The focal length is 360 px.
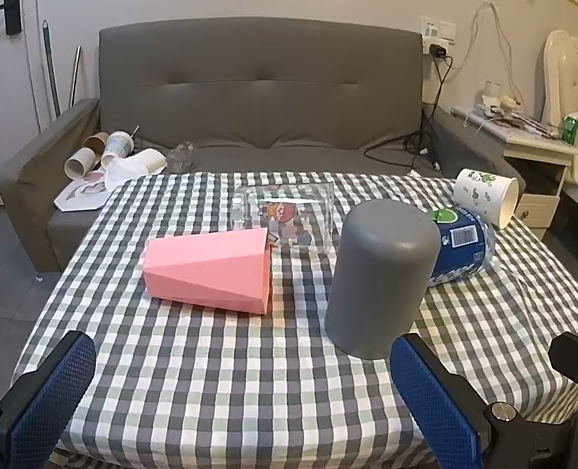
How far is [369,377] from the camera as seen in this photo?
0.799 ft

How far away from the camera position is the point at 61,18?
0.979 meters

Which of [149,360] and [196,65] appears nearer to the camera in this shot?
[149,360]

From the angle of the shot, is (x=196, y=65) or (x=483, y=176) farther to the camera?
(x=196, y=65)

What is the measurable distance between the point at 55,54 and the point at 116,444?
1440mm

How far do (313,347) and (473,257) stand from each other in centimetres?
17.3

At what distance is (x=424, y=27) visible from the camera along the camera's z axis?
3.881 feet

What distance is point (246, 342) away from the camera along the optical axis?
0.264m

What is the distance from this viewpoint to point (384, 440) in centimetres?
20.4

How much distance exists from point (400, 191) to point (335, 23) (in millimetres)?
896

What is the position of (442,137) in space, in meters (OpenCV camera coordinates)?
(0.536, -0.327, 1.130)

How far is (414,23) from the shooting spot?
1176 mm

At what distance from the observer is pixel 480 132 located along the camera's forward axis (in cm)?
121.0

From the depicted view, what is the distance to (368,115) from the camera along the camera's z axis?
1213 mm

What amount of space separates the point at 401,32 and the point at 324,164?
23.62 inches

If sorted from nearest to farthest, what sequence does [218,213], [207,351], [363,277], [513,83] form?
[363,277] < [207,351] < [218,213] < [513,83]

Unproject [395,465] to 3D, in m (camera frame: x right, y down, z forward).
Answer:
(0.084, 0.168, 0.218)

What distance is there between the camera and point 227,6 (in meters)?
1.080

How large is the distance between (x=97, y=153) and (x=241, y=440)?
3.553ft

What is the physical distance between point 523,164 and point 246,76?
3.729ft

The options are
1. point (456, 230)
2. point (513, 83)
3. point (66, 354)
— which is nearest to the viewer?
point (66, 354)

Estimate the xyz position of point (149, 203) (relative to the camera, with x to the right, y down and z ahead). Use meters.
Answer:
(-0.177, -0.040, 0.433)

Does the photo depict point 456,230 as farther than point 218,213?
No
